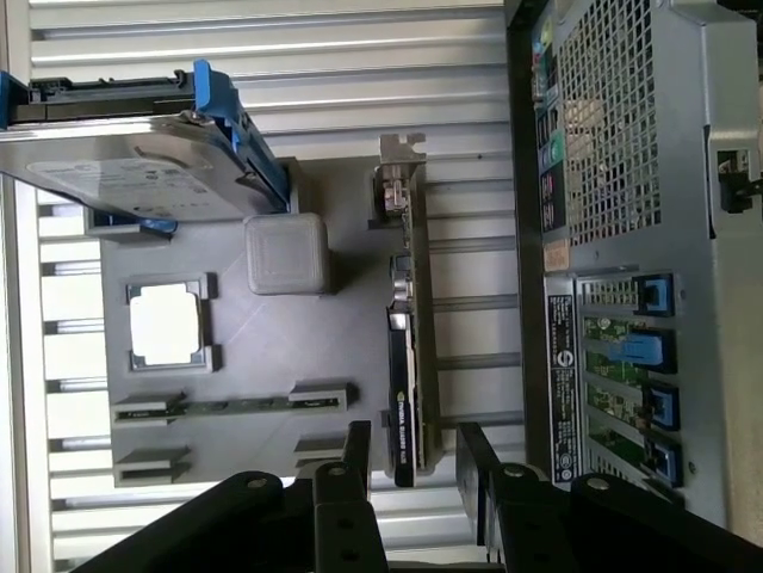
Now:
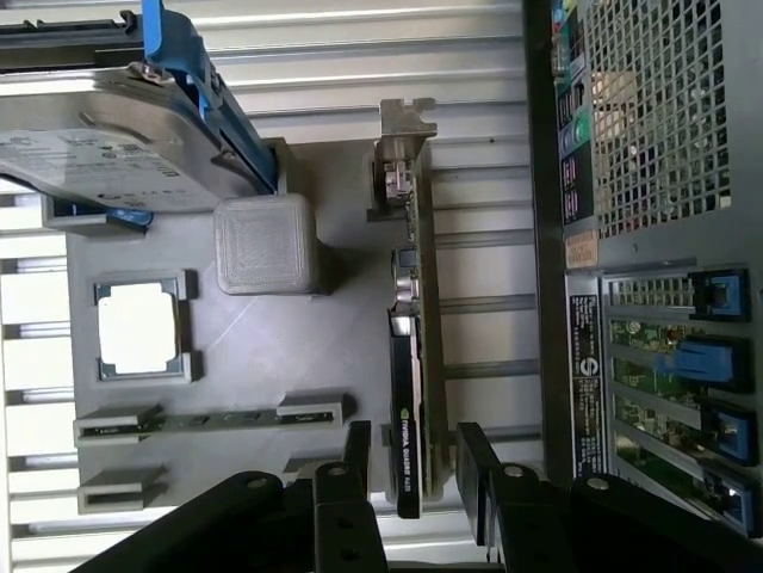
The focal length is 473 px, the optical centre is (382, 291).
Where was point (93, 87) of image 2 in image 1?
[150, 129]
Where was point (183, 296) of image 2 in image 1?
[204, 296]
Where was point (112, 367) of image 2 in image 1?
[142, 358]
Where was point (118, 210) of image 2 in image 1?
[147, 220]
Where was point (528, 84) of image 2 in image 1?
[511, 108]
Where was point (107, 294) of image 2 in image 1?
[138, 294]
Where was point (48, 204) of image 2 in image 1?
[89, 215]
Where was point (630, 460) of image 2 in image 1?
[601, 441]
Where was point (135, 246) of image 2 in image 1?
[161, 251]
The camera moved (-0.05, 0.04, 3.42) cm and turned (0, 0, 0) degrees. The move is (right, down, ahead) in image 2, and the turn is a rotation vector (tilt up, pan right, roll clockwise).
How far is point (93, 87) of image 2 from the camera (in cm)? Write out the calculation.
Match in image 1: (150, 129)
Lens distortion: small
Without the rotation = (150, 129) rotated by (0, 0, 0) degrees = (150, 129)
Shift in x = 150 - 93 = 57 px
Pixels from centre = 150 - 382 = -232 px
Depth = (focal length * move right - pixels from centre * move ahead) / shift = (473 * (-0.05) - (-232) * 3.42) / 57 = (-23.65 - (-793.44)) / 57 = 769.79 / 57 = 13.5 cm
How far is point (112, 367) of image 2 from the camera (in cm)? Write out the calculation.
Match in image 1: (142, 358)
Lens distortion: small
Without the rotation = (142, 358) rotated by (0, 0, 0) degrees = (142, 358)
Shift in x = 142 - 112 = 30 px
Pixels from centre = 142 - 382 = -240 px
Depth = (focal length * move right - pixels from centre * move ahead) / shift = (473 * (-0.05) - (-240) * 3.42) / 30 = (-23.65 - (-820.8)) / 30 = 797.15 / 30 = 26.6 cm
